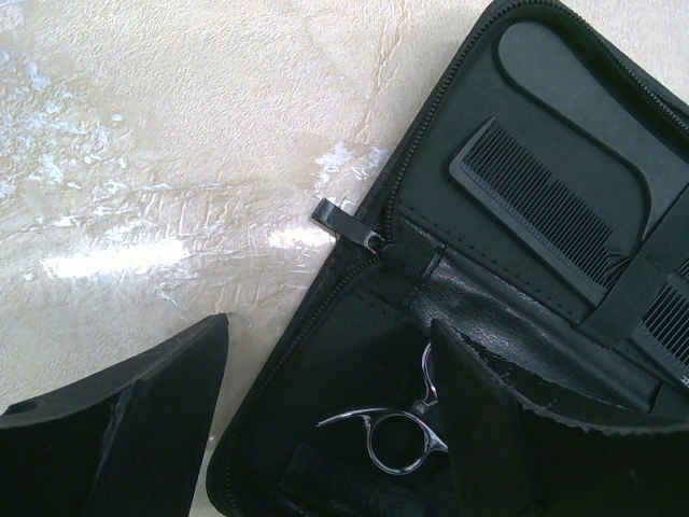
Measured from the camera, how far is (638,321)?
0.540ft

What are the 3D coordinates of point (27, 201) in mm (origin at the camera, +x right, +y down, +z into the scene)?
(-108, -20, 138)

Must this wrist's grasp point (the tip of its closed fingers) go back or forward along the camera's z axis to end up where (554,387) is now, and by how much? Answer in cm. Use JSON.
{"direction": "back", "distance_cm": 6.1}

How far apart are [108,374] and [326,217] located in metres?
0.09

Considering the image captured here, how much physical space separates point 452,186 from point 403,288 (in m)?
0.04

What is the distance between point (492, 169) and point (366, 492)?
12.5 cm

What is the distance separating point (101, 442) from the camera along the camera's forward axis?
0.235 ft

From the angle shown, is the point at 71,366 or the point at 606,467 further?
the point at 71,366

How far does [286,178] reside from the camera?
156 mm

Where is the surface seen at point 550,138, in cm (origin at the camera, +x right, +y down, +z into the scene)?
(7.3, -4.5, 15.2)

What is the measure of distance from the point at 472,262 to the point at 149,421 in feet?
0.39

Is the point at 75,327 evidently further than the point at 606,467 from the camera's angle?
Yes

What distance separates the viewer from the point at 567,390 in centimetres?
8.6

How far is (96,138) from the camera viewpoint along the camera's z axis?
143mm

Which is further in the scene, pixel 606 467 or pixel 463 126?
pixel 463 126

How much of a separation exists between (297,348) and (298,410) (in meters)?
0.02

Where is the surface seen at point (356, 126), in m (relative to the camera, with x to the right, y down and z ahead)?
(0.002, -0.052, 0.161)

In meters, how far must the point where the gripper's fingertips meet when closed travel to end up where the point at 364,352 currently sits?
0.02

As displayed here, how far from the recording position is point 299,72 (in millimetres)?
157

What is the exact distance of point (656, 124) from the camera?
5.95 inches

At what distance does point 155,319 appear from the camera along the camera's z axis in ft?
0.48

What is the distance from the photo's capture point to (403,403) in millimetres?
154

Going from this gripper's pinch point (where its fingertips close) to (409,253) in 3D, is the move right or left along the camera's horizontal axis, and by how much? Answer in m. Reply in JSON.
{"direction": "right", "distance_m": 0.029}

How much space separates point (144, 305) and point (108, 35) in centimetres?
9.5

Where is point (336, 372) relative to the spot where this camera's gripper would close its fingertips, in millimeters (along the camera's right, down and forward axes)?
(3, 15, 3)
